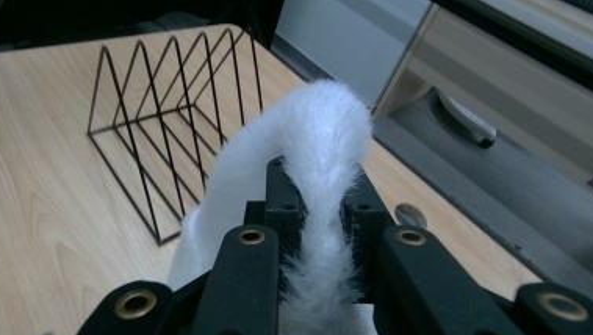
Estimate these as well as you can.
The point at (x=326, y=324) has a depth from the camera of 0.082 m.
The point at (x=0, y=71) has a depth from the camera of 0.459 m.
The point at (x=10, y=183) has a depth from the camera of 0.353 m.
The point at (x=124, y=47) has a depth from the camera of 0.574 m.
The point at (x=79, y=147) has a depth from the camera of 0.411 m.
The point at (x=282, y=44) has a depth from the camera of 1.888 m.
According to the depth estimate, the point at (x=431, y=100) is 2.014 m from the camera.
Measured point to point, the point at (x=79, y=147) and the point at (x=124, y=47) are 0.247 m apart.
